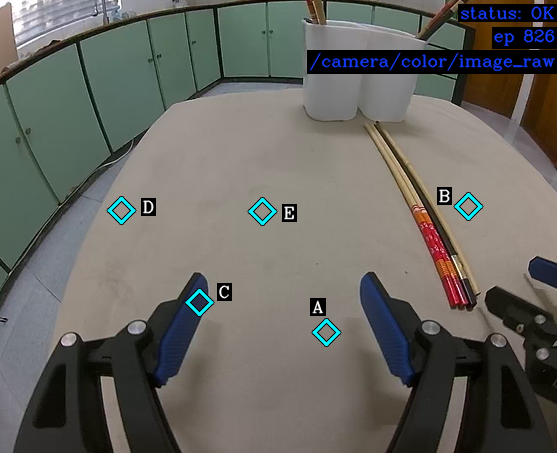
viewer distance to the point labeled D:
0.207 meters.
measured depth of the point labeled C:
0.109 meters.
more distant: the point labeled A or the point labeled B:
The point labeled B.
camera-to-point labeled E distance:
0.197 meters.
